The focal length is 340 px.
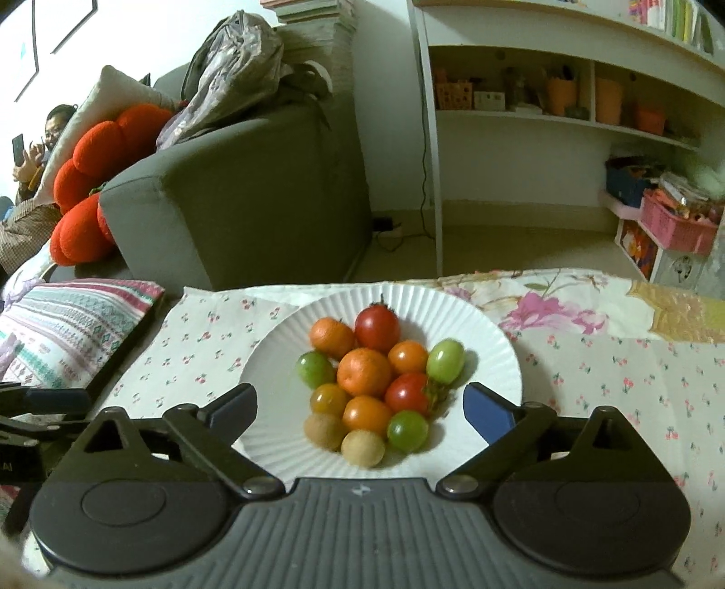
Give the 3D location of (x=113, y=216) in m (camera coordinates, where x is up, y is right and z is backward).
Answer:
(0.133, -0.356, -0.377)

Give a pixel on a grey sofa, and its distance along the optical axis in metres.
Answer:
(254,190), 0.474 metres

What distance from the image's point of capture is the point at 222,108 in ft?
1.55

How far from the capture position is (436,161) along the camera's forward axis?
2.298 ft

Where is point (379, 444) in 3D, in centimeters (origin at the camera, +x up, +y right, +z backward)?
(-8.5, 1.2, -20.0)

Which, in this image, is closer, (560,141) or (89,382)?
(89,382)

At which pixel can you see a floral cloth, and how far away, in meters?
(557, 308), 0.316 meters

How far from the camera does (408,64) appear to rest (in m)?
0.84

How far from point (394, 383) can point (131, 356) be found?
0.34 m

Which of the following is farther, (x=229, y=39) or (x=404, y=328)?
(x=229, y=39)

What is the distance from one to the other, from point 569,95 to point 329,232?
838 mm

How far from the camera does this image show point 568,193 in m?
1.01

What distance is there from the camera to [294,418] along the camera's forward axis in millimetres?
242

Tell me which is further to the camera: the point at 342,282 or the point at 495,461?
the point at 342,282

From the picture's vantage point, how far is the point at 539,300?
1.079 feet

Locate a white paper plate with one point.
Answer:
(490, 335)

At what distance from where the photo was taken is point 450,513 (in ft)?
0.16

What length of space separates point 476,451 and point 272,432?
0.14 metres

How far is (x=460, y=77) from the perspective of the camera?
0.79m

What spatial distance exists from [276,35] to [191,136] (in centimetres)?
34.0
